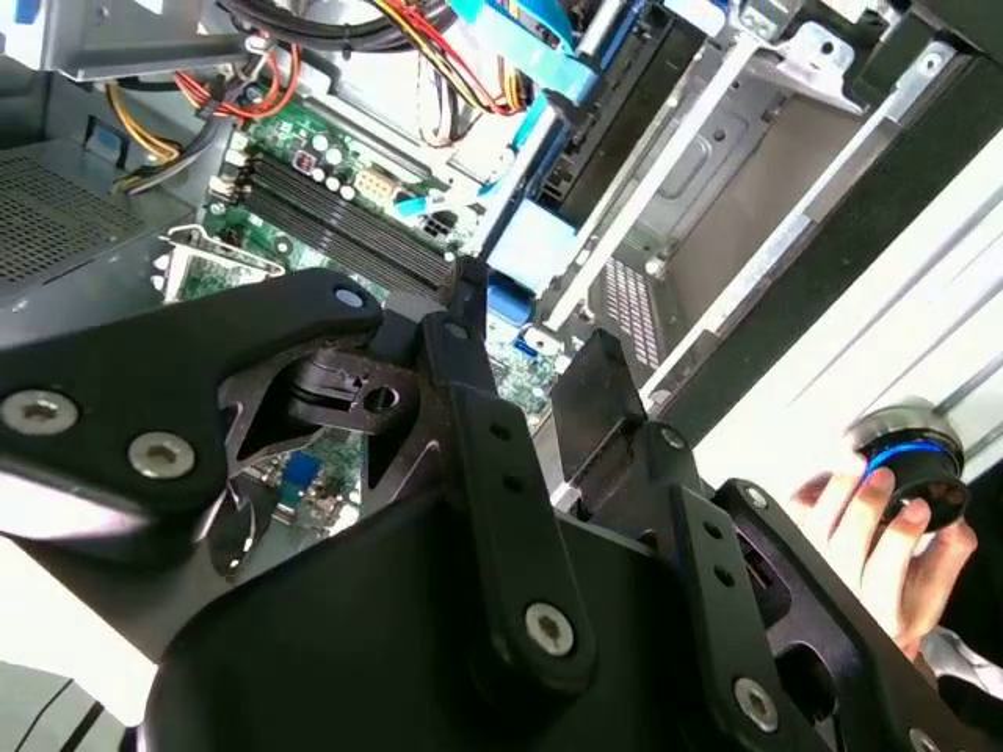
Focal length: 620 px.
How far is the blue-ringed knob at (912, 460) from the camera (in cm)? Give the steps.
True size ~ 7.9 cm
Endpoints: (891, 404), (938, 529)
Size in pixels = sqrt((938 - 891)**2 + (529 - 404)**2) = 134 px
Distance from the camera = focal length * true size / size in pixels = 620 * 7.9 / 134 = 36.6 cm
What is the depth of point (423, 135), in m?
0.338
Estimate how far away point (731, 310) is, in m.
0.202
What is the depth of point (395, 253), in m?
0.367
